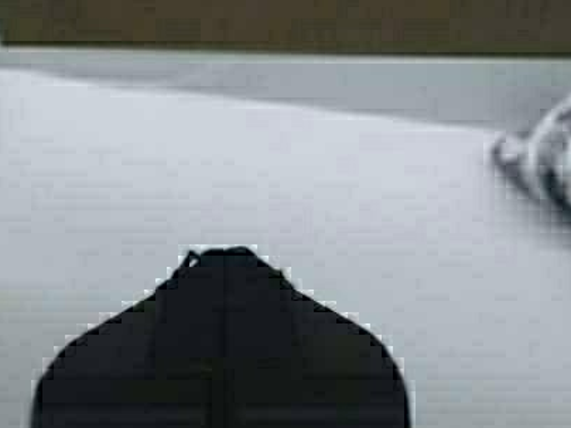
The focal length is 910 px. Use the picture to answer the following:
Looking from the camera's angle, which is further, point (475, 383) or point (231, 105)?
point (231, 105)

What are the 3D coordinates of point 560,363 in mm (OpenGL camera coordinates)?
(226, -123, -749)

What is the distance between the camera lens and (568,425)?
27.78 inches

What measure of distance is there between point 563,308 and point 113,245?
0.420 meters

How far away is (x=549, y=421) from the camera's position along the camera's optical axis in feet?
2.329

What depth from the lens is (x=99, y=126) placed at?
101.9 cm

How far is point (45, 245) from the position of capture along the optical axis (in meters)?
0.883

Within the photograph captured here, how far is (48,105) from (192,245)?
299 millimetres

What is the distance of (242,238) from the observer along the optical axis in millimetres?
876

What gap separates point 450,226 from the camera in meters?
0.872

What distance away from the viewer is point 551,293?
31.69 inches

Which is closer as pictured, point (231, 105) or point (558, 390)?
point (558, 390)

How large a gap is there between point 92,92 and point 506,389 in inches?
23.58

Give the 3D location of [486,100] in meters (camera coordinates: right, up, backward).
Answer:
(0.195, 0.110, -0.884)

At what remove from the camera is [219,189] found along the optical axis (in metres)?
0.929

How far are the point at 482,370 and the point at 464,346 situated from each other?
28 mm

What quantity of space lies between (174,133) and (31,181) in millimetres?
163

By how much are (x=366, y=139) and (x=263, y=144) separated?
0.111 m

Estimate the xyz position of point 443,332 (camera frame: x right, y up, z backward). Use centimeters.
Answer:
(13.5, -10.2, -77.9)

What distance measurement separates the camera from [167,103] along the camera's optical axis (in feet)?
3.415
